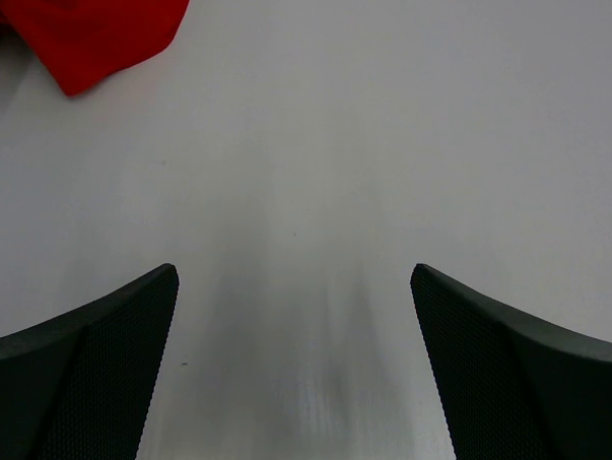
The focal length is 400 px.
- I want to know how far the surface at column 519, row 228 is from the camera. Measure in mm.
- 226 mm
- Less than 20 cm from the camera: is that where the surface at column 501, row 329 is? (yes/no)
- Yes
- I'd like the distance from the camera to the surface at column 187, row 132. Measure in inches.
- 9.2 in
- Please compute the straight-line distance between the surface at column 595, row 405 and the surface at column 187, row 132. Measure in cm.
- 22.3 cm
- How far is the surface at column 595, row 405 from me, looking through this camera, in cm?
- 6.1 cm
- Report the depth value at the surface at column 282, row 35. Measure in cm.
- 27.4 cm
